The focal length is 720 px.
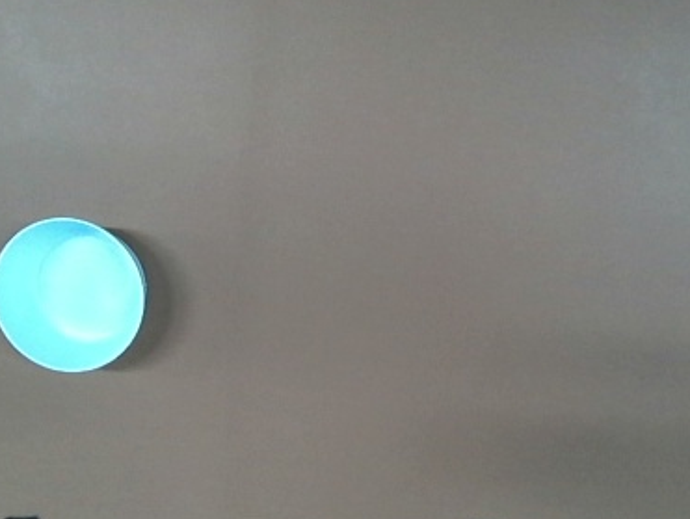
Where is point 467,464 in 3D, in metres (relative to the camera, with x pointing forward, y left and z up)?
(0.585, -0.099, -0.166)

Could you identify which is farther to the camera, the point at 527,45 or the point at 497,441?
the point at 497,441

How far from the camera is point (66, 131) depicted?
56.1 cm

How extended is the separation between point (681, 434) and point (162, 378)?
1.370 ft

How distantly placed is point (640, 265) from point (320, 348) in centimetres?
25.6

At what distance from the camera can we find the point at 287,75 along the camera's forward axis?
21.76 inches

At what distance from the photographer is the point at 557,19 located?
21.41 inches

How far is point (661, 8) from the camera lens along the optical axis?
54.1 centimetres

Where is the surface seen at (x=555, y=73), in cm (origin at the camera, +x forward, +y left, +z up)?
(54.8, -15.6, 13.9)

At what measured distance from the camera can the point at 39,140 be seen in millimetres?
563

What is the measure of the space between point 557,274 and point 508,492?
0.18 meters

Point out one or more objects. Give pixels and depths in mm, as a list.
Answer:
- blue bowl (67,292): 568 mm

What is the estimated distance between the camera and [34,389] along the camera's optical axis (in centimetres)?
58.7

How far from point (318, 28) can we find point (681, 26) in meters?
0.27

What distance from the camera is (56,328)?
0.57m

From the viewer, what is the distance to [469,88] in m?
0.55
